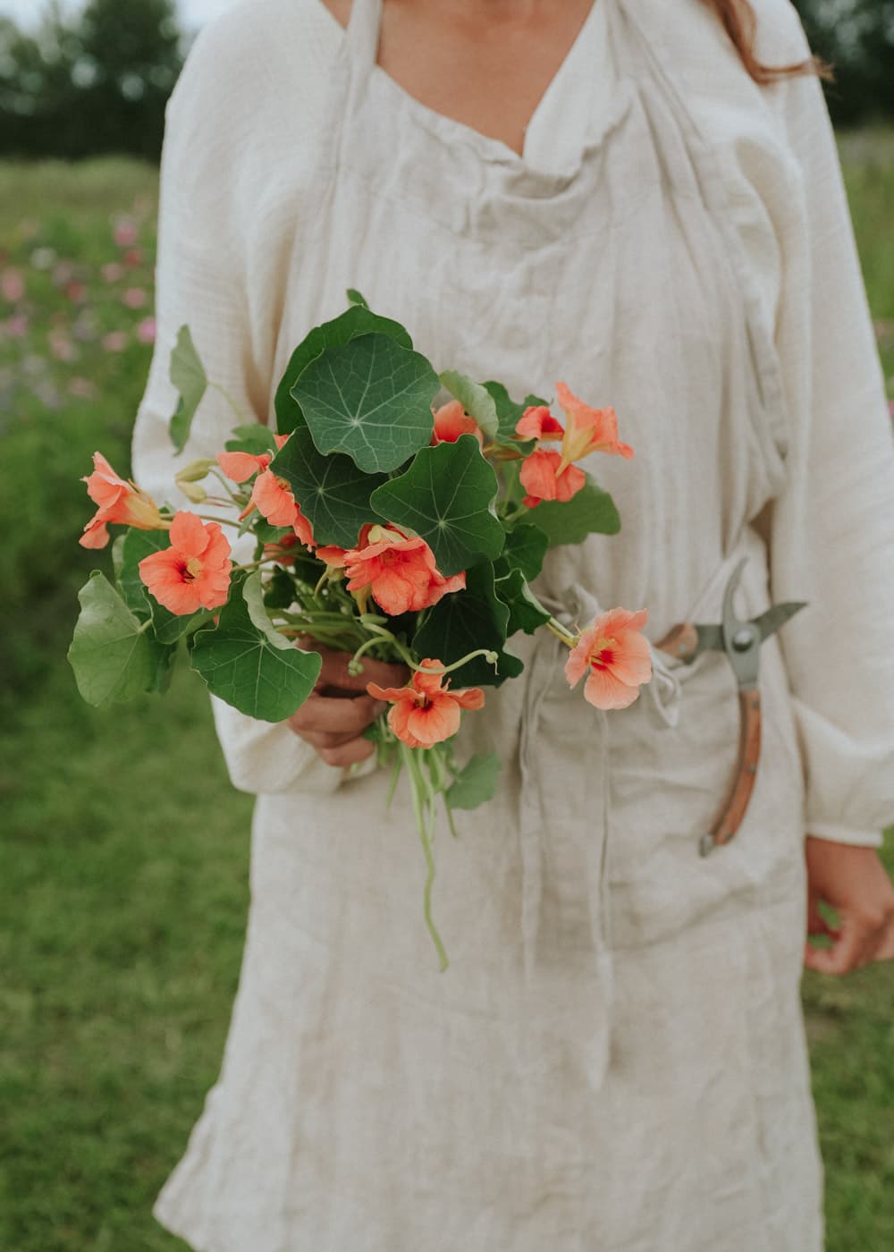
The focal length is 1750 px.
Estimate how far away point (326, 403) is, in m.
0.97
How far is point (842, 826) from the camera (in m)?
1.28
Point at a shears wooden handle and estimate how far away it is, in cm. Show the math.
Pixel: (740, 776)
Edges: (706, 855), (759, 691)
Apparent size = √((759 − 706)² + (855 − 691)²) = 172 px
Real size ≈ 12.0 cm
Distance from the camera = focal length × real size / apparent size = 1750 × 12.0 / 172 = 122.1 cm
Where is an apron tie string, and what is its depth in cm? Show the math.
Pixel: (599, 841)
Edges: (580, 588), (591, 1085)
Apparent size = √((591 − 580)² + (1085 − 588)²) = 497 px
Real size ≈ 33.5 cm
Distance from the camera = focal length × real size / apparent size = 1750 × 33.5 / 497 = 118.0 cm
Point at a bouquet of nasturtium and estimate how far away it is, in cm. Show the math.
Pixel: (359, 553)
Edges: (94, 572), (615, 528)
Apparent size = √((615 − 94)² + (572 − 528)²) = 523 px
Real size ≈ 29.3 cm
Distance from the camera = focal length × real size / apparent size = 1750 × 29.3 / 523 = 98.0 cm
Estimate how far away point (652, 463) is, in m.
1.15
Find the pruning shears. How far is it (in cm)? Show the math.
Pixel: (749, 690)
Edges: (727, 842), (744, 557)
Apparent size = √((744 − 727)² + (842 − 557)²) = 286 px
Real size ≈ 19.8 cm
Distance from the camera = focal length × real size / apparent size = 1750 × 19.8 / 286 = 121.2 cm
